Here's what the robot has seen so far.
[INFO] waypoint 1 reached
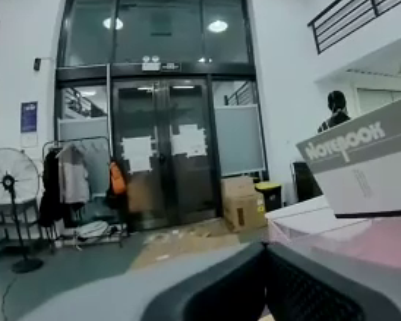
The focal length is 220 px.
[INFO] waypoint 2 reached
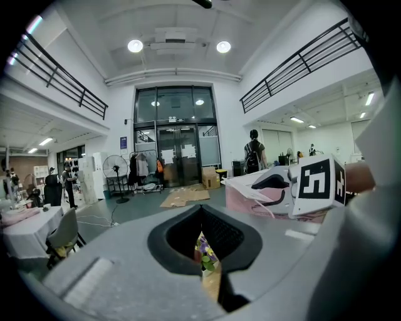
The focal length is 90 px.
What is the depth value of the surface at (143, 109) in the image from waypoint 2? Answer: 3.48 m.
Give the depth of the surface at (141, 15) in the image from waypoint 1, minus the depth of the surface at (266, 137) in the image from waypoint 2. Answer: -0.64 m.
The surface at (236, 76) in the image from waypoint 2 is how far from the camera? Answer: 3.54 m.
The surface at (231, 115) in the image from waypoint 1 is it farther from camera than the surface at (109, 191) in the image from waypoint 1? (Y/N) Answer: Y.
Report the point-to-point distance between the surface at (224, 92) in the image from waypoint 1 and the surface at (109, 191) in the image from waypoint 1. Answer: 2.55 m.
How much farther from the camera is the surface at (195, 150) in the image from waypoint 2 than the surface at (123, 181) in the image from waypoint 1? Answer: 0.53 m.
